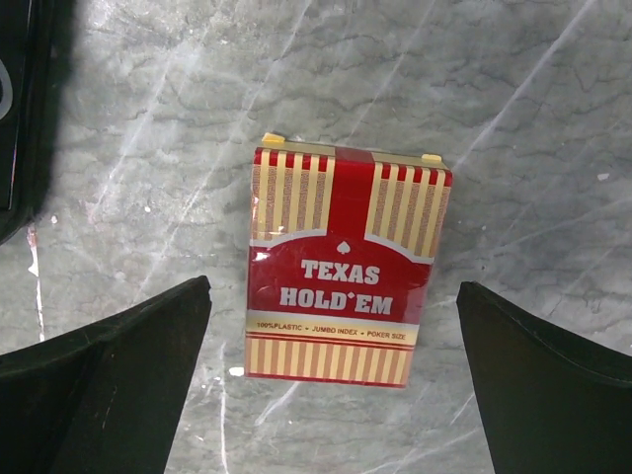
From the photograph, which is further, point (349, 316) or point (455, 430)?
point (455, 430)

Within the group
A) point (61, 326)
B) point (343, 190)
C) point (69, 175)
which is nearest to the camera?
point (343, 190)

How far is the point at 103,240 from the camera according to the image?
17.3 cm

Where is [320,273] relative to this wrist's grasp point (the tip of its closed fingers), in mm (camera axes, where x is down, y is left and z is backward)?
(-5, 4, -3)

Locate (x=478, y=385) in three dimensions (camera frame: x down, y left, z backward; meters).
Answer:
(0.044, -0.049, -0.124)

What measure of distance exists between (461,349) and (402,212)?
8.3 centimetres

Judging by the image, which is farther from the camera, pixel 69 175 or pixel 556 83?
pixel 69 175

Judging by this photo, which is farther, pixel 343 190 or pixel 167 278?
pixel 167 278

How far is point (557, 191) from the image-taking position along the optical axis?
0.16 m

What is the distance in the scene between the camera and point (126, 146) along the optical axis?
0.519ft

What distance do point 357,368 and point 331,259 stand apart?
0.05m

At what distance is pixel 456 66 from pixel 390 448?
18.0 cm

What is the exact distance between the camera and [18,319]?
18.9cm

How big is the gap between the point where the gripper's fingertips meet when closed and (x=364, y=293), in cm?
1.4

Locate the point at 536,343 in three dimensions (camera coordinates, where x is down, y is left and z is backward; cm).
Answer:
(2.2, -4.6, -8.6)

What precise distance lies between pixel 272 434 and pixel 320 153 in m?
0.14

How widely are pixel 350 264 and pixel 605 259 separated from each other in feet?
0.36

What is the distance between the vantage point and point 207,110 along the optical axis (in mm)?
152

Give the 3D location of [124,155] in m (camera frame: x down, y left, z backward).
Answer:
(-0.029, 0.069, -0.160)

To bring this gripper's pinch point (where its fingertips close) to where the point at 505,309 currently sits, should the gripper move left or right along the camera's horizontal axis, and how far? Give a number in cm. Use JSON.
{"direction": "right", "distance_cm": 4.4}

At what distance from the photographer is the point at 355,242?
0.15 metres

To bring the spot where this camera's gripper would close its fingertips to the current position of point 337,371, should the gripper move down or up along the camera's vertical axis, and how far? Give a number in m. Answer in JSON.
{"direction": "down", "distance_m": 0.035}

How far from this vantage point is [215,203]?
0.543 ft

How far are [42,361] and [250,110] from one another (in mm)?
101

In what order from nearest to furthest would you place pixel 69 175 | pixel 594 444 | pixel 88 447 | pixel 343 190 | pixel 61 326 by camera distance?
pixel 594 444 < pixel 88 447 < pixel 343 190 < pixel 69 175 < pixel 61 326

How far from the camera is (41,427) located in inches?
2.88

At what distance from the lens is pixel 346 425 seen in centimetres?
20.8
